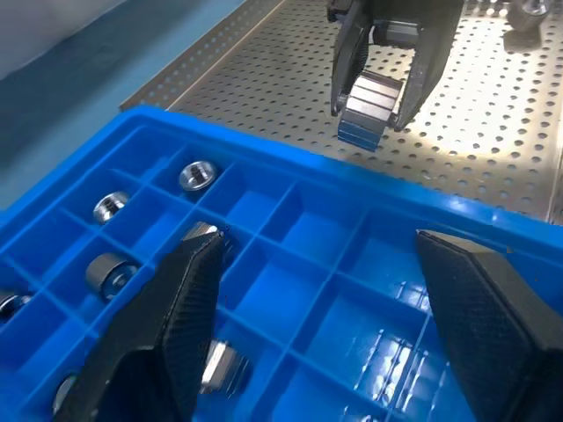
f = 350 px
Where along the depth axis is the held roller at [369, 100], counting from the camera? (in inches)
6.8in or so.

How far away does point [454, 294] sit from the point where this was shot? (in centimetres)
Roughly 8.2cm.

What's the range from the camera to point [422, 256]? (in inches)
Looks like 4.0in.

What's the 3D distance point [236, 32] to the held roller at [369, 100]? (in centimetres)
Just about 37.7cm.

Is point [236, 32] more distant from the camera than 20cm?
yes

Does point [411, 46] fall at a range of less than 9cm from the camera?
no

